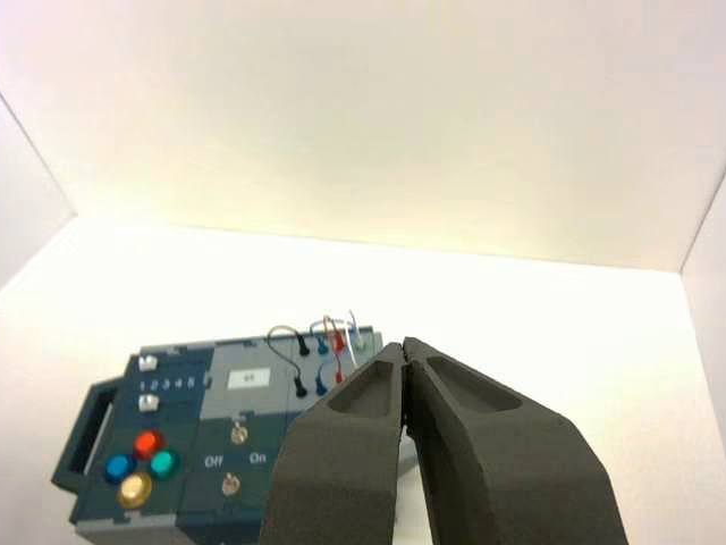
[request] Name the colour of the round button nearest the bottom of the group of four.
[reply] Yellow
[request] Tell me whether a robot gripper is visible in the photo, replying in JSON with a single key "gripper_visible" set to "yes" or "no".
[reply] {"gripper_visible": "yes"}
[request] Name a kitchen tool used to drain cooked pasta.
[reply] A colander
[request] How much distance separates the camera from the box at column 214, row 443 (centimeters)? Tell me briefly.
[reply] Roughly 51.6 centimeters.
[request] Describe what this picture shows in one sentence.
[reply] A dark gripper reaches over a board with coloured buttons, switches and plugged-in cables, set on a bright white surface with pale walls around it.
